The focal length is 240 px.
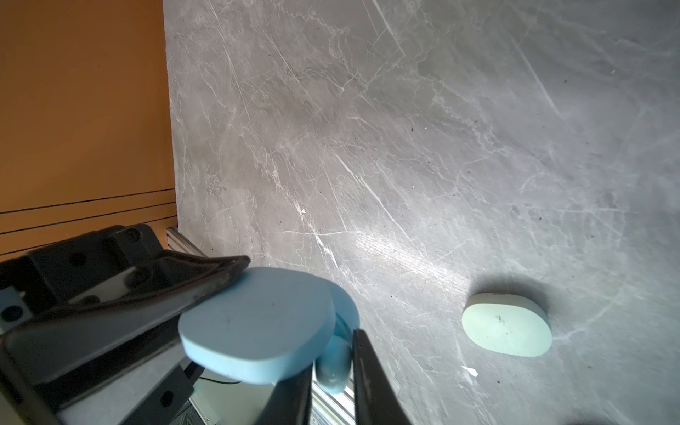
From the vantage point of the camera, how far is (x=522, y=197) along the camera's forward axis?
0.188 m

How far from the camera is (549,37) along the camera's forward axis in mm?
163

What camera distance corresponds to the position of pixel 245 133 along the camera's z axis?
0.374m

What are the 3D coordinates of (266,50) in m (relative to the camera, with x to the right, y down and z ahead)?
(-0.087, -0.193, 0.316)

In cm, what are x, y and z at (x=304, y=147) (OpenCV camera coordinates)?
(-3.7, -7.0, 30.9)

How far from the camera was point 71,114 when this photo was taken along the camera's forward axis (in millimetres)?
439

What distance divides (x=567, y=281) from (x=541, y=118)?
0.117 meters

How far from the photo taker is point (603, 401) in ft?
0.597

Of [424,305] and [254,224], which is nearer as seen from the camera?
[424,305]

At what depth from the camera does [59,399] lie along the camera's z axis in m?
0.088

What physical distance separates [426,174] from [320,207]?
138 millimetres

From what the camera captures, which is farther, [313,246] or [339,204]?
[313,246]

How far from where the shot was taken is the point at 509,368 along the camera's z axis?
0.216 metres

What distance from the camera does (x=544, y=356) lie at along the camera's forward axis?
0.198 m

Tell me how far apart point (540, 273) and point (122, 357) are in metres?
0.266

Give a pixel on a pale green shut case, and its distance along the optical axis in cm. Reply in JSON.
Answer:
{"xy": [507, 326], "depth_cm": 18.6}

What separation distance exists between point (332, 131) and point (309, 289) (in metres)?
0.220

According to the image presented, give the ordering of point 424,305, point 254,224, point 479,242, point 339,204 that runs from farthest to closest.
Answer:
point 254,224 → point 339,204 → point 424,305 → point 479,242
